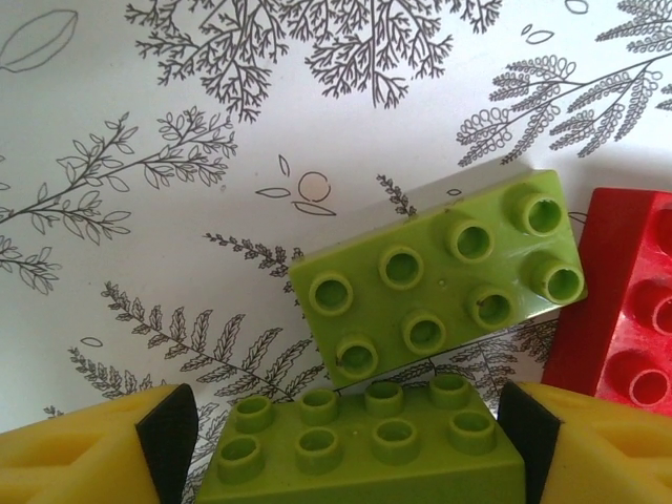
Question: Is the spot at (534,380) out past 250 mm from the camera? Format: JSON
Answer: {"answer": false}

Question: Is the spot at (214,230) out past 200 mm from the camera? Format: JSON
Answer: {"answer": false}

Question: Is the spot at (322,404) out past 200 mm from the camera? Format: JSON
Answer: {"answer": false}

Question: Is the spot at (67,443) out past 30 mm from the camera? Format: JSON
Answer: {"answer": true}

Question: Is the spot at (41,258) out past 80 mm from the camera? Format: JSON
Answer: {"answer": true}

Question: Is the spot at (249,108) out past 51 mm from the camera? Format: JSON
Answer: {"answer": true}

